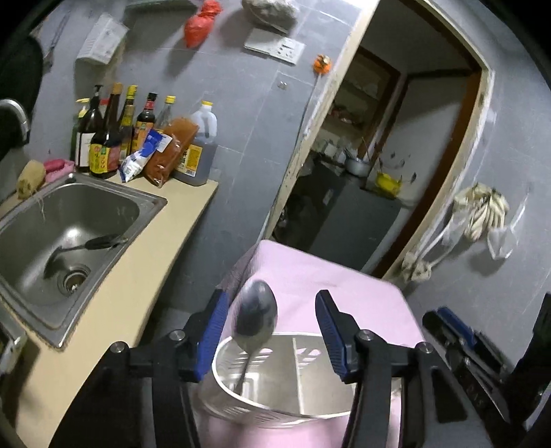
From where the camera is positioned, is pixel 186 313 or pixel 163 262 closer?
pixel 163 262

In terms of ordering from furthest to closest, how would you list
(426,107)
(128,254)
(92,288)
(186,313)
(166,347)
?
(426,107)
(186,313)
(128,254)
(92,288)
(166,347)

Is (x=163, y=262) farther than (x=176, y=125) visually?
No

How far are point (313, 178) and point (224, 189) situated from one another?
943 mm

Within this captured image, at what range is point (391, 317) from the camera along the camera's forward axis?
43.7 cm

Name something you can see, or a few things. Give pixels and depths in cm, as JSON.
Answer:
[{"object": "pink cloth-covered table", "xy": [310, 269], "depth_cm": 47.3}, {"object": "dark-handled ladle", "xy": [89, 245], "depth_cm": 28.6}, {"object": "beige counter", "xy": [165, 248], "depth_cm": 34.4}, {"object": "steel sink", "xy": [147, 203], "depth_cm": 43.3}, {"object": "metal spoon", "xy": [256, 310], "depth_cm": 13.6}, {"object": "white utensil holder", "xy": [275, 412], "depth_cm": 10.0}]

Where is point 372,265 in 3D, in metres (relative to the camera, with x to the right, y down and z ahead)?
(0.676, 0.275, 1.348)

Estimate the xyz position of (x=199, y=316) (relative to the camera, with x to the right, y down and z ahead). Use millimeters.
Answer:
(-35, 43, 88)

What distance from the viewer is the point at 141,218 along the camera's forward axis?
0.382 m

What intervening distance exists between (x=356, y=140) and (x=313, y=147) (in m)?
0.458

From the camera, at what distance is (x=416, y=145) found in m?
1.246

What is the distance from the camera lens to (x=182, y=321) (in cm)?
97.4

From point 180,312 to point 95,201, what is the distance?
815mm

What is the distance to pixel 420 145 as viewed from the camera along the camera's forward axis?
1.193 m

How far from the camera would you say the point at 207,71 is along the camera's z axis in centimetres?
52.0

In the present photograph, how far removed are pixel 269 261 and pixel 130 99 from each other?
0.673 meters

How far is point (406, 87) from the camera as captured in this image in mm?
1401

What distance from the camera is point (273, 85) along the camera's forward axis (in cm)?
56.2
